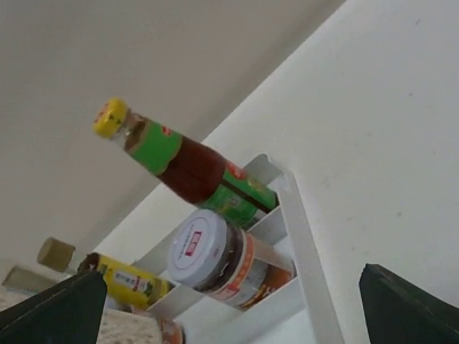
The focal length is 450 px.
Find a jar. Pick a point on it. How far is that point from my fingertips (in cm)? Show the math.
Where the fingertips would meet: pixel (231, 277), depth ≈ 14.9 cm
Jar: pixel (217, 260), depth ≈ 33.2 cm
Forward = object depth - fingertip depth = 33.2 - 14.9 = 18.3 cm
Right of the fingertips ≈ -1.6 cm
Down from the fingertips ≈ 1.1 cm
Straight-line distance = √(forward² + right² + down²) = √(18.3² + (-1.6)² + 1.1²) = 18.4 cm
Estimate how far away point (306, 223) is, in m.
0.406
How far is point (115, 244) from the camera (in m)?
0.727
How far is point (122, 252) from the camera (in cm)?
69.3
